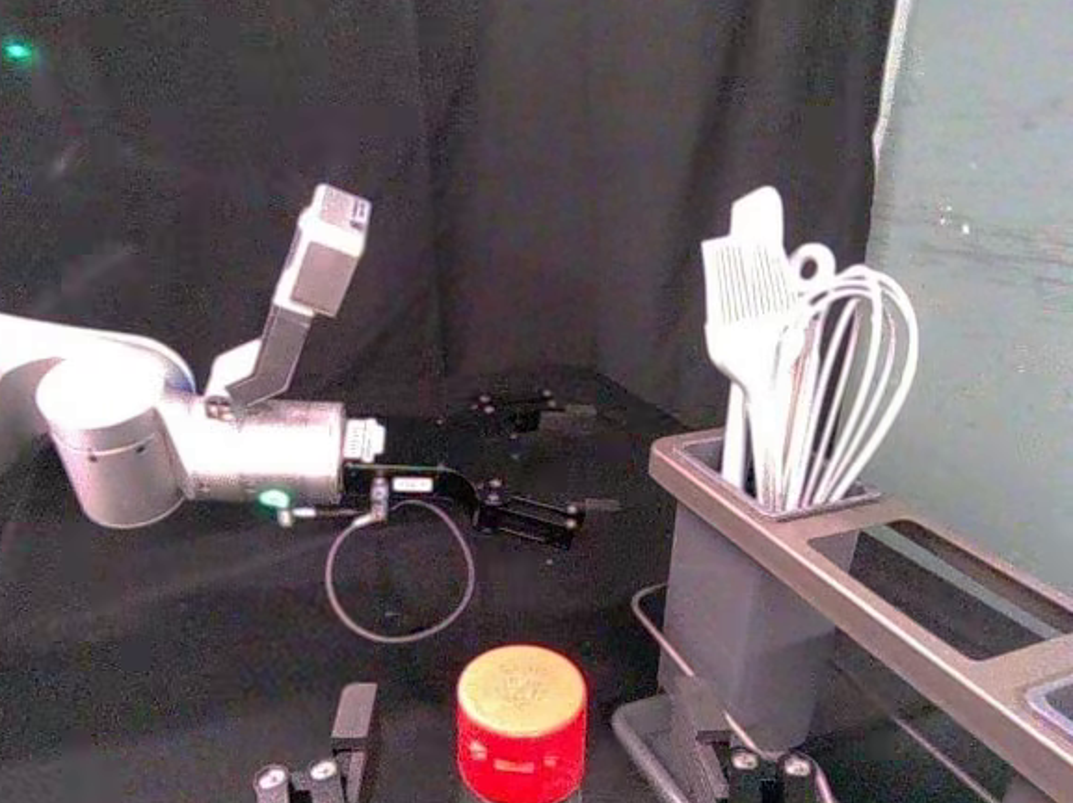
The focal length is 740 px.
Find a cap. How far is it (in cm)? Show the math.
Pixel: (521, 725)
Edges: (456, 726), (586, 726)
Span in the image = 586 - 456 = 130 px
True span ≈ 2.8 cm
Depth = focal length × true span / span in the image = 740 × 2.8 / 130 = 15.9 cm
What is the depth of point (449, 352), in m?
0.856
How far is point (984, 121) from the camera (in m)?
0.698
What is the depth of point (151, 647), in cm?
43.4
